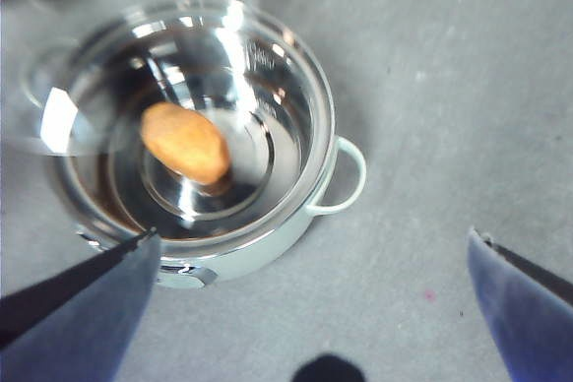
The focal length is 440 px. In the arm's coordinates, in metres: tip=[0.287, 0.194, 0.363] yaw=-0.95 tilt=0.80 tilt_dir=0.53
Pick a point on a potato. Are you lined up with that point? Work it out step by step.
Potato: pixel (183, 142)
Where the gripper would land if lowered straight down: (284, 323)
Error right in the picture ~ -0.100 m
Error up in the picture ~ 0.143 m
Picture right, in the arm's axes = (cos(yaw), sin(yaw)) = (cos(-0.95), sin(-0.95)) = (0.582, -0.813)
Picture up, in the arm's axes = (-sin(yaw), cos(yaw)) = (0.813, 0.582)
Move = error right * picture right + error up * picture up = -0.100 * (0.582, -0.813) + 0.143 * (0.813, 0.582) = (0.058, 0.165) m
Target = tip + move = (0.287, 0.194) + (0.058, 0.165) = (0.345, 0.359) m
Length of the move = sqrt(0.058**2 + 0.165**2) = 0.175 m
Lined up (within 0.02 m)? 0.175 >= 0.02, so no
